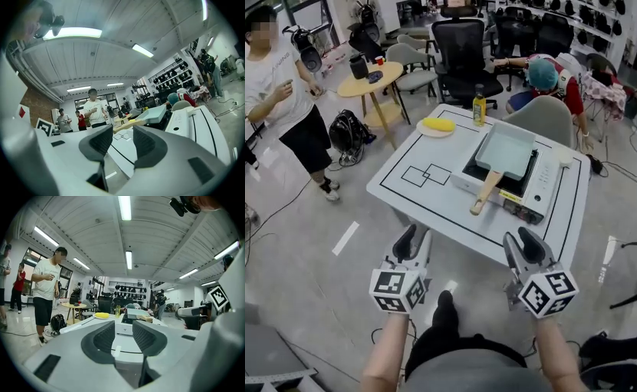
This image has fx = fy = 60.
The distance from the camera to the stove at (126, 328) is 31cm.
The estimated depth of the spot at pixel (71, 280) from the camera is 315cm.
The range from the camera to the spot at pixel (149, 251) is 181cm.
Of the spot at pixel (132, 271) and the spot at pixel (76, 304), nearest the camera position is the spot at pixel (76, 304).
The camera is separated from the spot at pixel (103, 267) by 340cm.
Measured from the camera, the spot at pixel (175, 279) is 333cm away.
